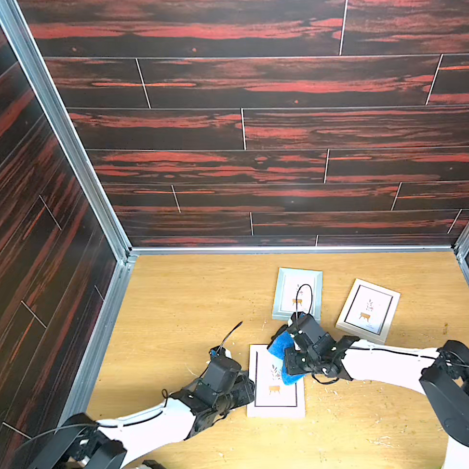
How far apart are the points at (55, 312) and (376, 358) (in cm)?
78.9
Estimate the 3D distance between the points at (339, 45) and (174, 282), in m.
0.796
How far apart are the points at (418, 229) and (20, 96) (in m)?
1.154
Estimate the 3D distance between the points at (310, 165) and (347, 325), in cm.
46.4
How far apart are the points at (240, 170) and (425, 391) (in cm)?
75.8
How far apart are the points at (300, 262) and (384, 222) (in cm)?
30.8
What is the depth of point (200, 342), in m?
1.006
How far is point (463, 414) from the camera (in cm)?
47.5
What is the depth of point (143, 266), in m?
1.220
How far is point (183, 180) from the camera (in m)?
1.035
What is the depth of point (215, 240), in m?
1.236
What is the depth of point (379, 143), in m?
0.941
